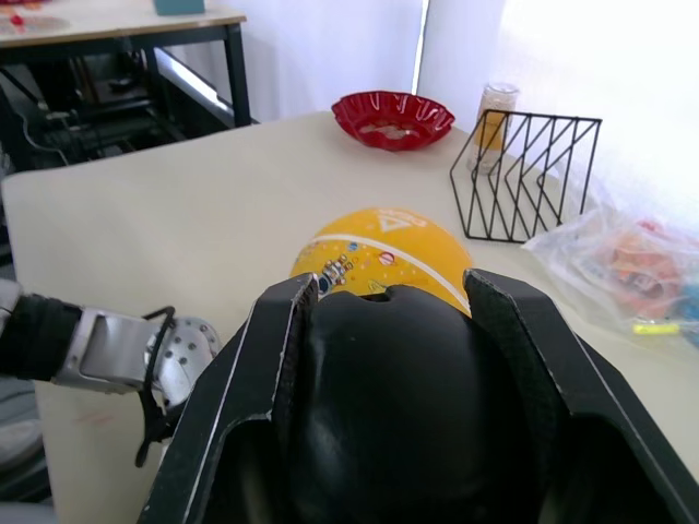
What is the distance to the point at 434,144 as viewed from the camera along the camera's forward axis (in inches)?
32.61

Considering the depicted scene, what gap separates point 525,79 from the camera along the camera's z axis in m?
0.804

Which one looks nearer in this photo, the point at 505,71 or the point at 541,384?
the point at 541,384

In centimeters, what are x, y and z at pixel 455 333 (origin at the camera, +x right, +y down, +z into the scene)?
(1.9, 1.4, 7.8)

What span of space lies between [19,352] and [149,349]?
3.34 inches

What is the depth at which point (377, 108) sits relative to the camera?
2.892ft

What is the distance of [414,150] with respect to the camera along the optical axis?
0.805m

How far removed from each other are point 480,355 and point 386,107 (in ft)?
2.864

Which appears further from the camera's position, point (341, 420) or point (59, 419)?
point (59, 419)

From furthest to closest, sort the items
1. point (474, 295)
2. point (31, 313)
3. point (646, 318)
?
point (646, 318) → point (31, 313) → point (474, 295)

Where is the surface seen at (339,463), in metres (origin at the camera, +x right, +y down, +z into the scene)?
(-0.002, 0.030, 0.062)

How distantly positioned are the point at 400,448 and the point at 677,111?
2.503 feet

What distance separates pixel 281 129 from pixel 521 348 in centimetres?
85.7

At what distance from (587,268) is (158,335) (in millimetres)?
485

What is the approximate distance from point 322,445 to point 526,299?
0.136 feet

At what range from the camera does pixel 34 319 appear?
308 mm

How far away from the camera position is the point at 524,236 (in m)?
0.598

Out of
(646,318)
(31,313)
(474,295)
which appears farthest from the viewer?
(646,318)

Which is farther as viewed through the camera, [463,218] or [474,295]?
[463,218]

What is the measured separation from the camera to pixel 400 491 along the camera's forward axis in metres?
0.060

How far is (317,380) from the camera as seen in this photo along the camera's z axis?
2.69 inches

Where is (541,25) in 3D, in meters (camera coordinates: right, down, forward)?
(0.340, -0.413, 0.753)

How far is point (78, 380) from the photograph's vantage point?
0.320m
